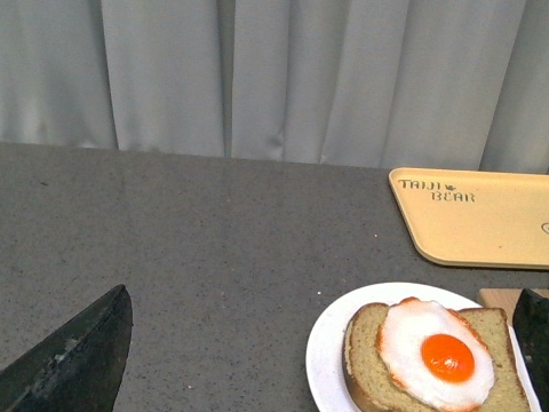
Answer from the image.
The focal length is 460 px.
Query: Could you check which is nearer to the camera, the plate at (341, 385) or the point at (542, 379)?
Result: The point at (542, 379).
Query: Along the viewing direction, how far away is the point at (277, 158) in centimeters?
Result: Approx. 73.9 cm.
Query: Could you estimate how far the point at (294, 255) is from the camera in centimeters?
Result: Approx. 53.5 cm.
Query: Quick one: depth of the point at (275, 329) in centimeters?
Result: Approx. 43.4 cm.
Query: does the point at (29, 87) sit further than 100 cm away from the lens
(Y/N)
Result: N.
